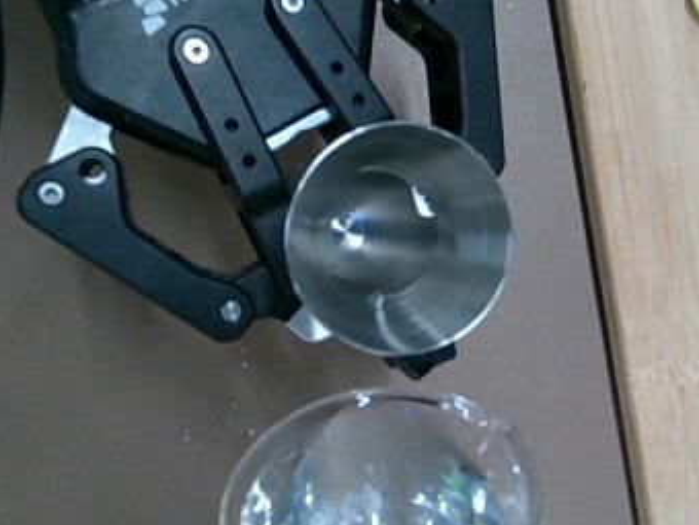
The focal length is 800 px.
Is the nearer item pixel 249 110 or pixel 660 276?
pixel 249 110

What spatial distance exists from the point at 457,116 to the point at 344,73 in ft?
0.10

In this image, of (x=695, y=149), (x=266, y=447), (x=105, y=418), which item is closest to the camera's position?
(x=266, y=447)

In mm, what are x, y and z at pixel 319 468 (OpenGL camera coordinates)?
(-6, -42, -161)

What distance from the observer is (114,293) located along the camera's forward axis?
298 millimetres

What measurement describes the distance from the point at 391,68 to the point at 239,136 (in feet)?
0.47

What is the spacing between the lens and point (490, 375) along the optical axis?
299 mm

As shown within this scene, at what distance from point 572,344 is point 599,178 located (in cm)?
6.5

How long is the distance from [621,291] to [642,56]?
0.09 meters

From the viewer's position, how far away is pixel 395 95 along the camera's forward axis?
29.6 centimetres

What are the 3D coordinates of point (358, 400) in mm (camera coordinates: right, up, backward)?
(2, -31, -181)

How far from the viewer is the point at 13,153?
297 mm

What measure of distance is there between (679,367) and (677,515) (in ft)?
0.19

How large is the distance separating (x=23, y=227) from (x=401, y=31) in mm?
170

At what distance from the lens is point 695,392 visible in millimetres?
283

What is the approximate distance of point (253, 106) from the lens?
166mm

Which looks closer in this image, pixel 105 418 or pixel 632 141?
pixel 632 141

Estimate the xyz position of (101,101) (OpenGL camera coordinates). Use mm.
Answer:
(-48, 31, -165)

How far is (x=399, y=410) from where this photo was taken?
0.18 meters

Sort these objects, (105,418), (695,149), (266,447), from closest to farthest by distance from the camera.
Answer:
(266,447)
(695,149)
(105,418)

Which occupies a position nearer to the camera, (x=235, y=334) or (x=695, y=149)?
(x=235, y=334)

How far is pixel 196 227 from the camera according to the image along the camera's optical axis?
0.975 feet

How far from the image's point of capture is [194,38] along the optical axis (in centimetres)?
16.3
